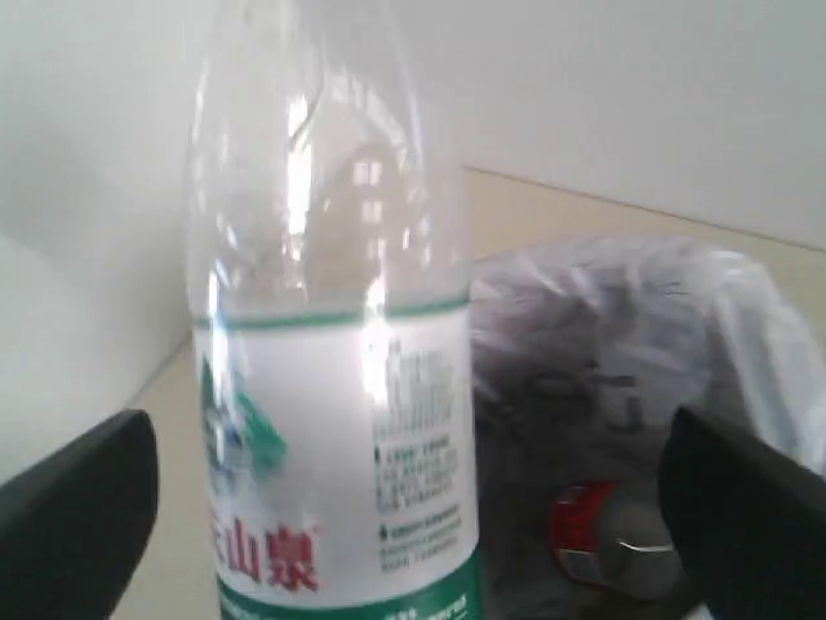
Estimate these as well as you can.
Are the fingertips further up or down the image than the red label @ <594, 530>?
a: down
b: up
b
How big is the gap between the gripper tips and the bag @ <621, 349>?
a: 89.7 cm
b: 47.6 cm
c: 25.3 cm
c
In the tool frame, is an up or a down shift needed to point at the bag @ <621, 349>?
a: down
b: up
a
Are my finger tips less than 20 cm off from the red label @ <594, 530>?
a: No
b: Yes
a
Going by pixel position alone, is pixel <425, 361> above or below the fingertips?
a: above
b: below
a
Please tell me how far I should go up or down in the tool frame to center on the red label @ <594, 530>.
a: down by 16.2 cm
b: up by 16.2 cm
a
